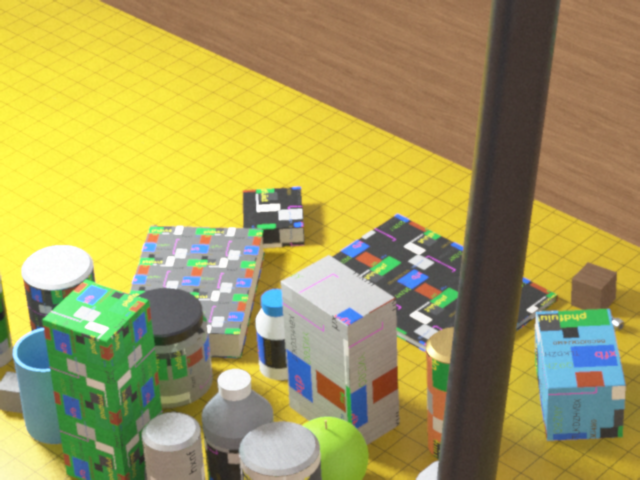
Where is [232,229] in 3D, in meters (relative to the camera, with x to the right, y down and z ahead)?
(-0.097, -0.012, 2.315)

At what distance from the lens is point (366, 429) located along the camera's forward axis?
6.727 feet

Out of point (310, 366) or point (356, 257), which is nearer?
point (310, 366)

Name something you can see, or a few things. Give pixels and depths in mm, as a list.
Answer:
- block [593,287]: 2197 mm
- book [207,276]: 2246 mm

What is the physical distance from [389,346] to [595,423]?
219 millimetres

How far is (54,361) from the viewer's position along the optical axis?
1.958 metres

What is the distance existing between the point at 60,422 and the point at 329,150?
2.046ft

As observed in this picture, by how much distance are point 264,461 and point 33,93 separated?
2.939 feet

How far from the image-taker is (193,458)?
6.199 ft

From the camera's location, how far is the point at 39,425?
6.808ft

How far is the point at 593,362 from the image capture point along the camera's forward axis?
2.044 meters

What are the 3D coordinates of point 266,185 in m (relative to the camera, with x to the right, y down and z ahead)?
(-0.063, -0.064, 2.441)

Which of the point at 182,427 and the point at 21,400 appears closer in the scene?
the point at 182,427

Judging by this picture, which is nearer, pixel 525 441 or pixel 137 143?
pixel 525 441

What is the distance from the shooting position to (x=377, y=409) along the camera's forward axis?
2048 mm

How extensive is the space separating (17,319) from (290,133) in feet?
1.495

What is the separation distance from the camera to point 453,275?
2.267 metres

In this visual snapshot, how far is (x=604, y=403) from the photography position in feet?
6.653
